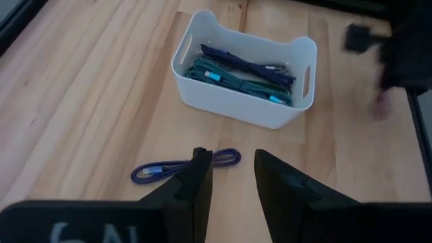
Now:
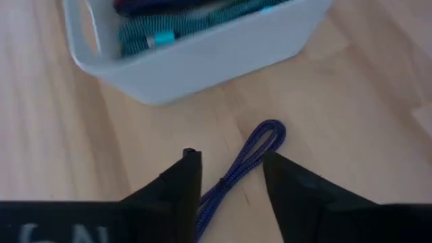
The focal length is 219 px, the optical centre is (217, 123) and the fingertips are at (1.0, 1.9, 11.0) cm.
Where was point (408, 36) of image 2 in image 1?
[335, 161]
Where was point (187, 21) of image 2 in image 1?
[230, 77]
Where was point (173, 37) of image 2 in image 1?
[219, 80]
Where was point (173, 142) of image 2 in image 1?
[181, 132]
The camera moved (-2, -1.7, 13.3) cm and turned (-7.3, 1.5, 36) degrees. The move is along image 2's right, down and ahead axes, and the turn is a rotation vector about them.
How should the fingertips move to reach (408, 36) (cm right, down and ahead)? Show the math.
Match in image 1: (335, 161)
Lens distortion: small
With the camera's turn undone = (335, 161) rotated by (7.3, -1.5, -36) degrees = (320, 60)
Disparity in x = 320 - 408 = -88 px
Pixels from centre = 320 - 217 = 103 px
Depth = (focal length * move right - pixels from centre * move ahead) / disparity = (219 * (-2) - 103 * 13.3) / (-88) = (-438 - 1369.9) / (-88) = -1807.9 / (-88) = 20.5 cm
Right of the camera ~ 18.0 cm
Down from the camera ~ -8.3 cm
From the fingertips = (right, down, depth) - fingertips = (18.0, -8.3, 20.5) - (1.0, 1.9, 11.0) = (17.0, -10.2, 9.5) cm
If I closed now, would that point be between the fingertips? no
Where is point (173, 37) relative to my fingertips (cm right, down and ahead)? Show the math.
Match in image 1: (219, 80)
Lens distortion: small
With the camera's turn undone = (219, 80) rotated by (7.3, -1.5, -36) degrees = (178, 61)
Disparity in y = 61 - 37 = 24 px
Pixels from centre = 61 - 123 = -62 px
Depth = (focal length * move down - pixels from centre * move ahead) / disparity = (219 * (-1.7) - (-62) * 13.3) / 24 = (-372.3 - (-824.6)) / 24 = 452.3 / 24 = 18.8 cm
Right of the camera = (x - centre x) * depth / focal length = (173 - 217) * 18.8 / 219 = -3.8 cm
Down from the camera = (y - centre y) * depth / focal length = (37 - 123) * 18.8 / 219 = -7.4 cm
From the fingertips = (right, down, depth) - fingertips = (-3.8, -7.4, 18.8) - (1.0, 1.9, 11.0) = (-4.8, -9.3, 7.8) cm
If I closed now, would that point be between the fingertips? no
